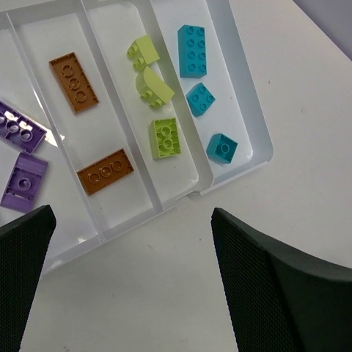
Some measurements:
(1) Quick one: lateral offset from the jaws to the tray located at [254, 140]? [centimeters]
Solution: Roughly 16.9 cm right for the tray located at [254, 140].
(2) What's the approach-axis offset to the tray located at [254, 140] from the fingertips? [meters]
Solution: 0.235 m from the fingertips.
